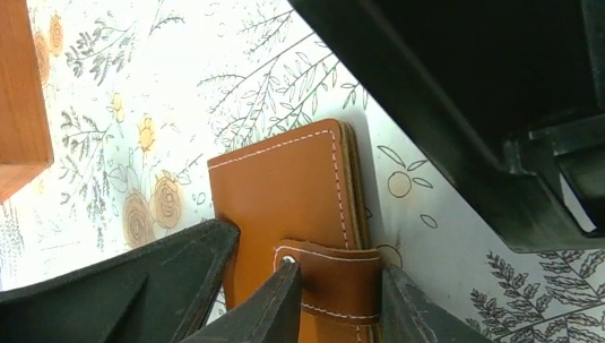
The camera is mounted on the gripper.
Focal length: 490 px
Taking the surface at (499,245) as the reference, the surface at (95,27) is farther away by 0.181 meters.
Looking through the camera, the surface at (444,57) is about 0.065 meters away.
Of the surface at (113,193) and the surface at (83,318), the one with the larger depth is the surface at (113,193).
